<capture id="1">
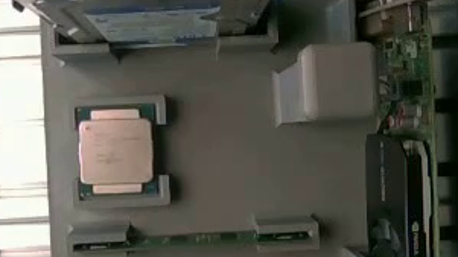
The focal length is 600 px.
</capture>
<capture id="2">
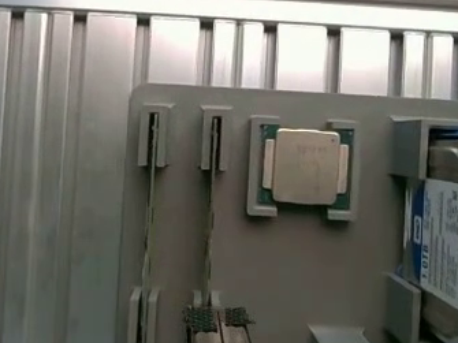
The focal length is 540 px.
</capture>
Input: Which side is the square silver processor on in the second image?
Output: right
